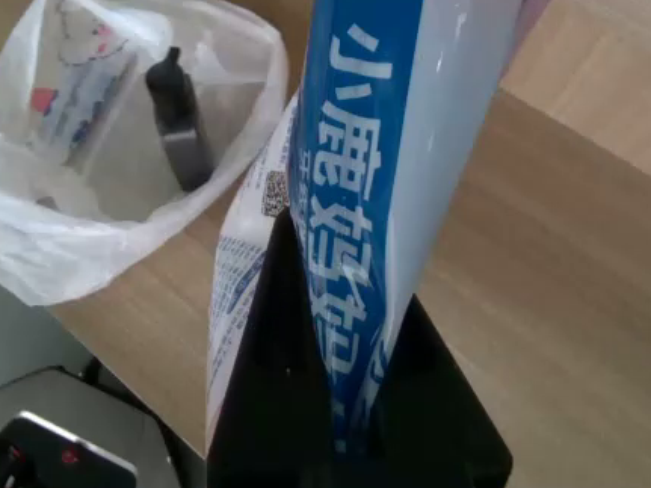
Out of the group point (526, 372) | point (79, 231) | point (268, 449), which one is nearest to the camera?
point (268, 449)

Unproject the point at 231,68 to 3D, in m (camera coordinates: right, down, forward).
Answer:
(-0.089, -0.165, 0.459)

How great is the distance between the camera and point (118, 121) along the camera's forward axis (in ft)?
1.643

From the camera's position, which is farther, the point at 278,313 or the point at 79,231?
the point at 79,231

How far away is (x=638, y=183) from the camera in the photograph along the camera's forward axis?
531 millimetres

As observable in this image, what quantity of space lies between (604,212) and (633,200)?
0.113 ft

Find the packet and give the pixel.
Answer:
[402,145]

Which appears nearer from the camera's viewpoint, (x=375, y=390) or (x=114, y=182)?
(x=375, y=390)

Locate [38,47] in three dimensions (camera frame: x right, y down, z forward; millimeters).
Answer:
(-279, -192, 454)

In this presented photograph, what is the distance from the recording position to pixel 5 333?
1.074 meters

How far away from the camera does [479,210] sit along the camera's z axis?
19.97 inches

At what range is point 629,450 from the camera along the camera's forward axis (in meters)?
0.448

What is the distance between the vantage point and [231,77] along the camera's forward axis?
46.5 cm

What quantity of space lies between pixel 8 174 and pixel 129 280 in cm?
13.7

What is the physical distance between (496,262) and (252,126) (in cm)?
26.5

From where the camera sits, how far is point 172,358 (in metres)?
0.430

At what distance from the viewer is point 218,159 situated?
47.2 cm

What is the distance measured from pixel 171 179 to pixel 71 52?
0.166m
